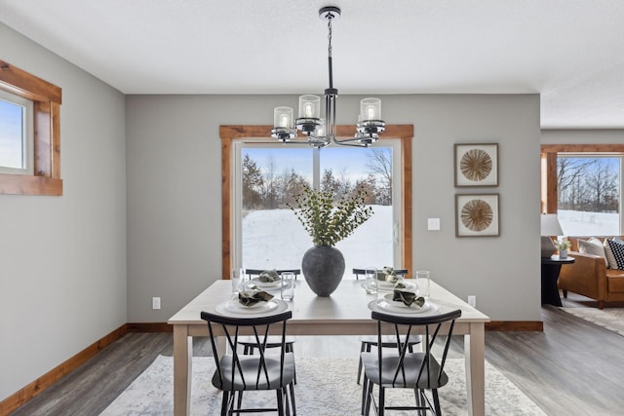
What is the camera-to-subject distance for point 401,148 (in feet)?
14.2

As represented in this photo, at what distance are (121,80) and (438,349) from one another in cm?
369

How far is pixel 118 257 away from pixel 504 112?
13.4 ft

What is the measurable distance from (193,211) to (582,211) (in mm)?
5846

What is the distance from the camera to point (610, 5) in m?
2.37

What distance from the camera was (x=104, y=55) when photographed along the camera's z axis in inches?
124

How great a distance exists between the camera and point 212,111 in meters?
4.20

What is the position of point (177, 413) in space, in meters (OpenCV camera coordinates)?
(-0.68, 1.04, 2.12)

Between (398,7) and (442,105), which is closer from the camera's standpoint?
(398,7)

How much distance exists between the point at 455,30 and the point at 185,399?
2.70m

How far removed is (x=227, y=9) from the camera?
7.90 ft

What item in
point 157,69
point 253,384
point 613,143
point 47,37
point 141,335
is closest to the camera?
point 253,384

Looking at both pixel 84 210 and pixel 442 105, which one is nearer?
pixel 84 210

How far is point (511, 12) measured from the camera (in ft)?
8.04

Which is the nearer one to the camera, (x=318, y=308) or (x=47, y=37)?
(x=318, y=308)

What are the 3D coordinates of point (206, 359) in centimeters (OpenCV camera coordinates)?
(-87, 125, 346)

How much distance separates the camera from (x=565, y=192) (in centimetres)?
650

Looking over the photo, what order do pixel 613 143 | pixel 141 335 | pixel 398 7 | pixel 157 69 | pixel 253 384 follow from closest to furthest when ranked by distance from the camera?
pixel 253 384, pixel 398 7, pixel 157 69, pixel 141 335, pixel 613 143

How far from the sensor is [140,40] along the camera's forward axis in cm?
286

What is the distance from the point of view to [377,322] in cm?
208

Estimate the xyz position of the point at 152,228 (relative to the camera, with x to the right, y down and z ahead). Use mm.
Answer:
(-1607, 206, 4223)

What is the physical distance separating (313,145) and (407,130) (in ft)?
6.24

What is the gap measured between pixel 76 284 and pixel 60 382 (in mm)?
727
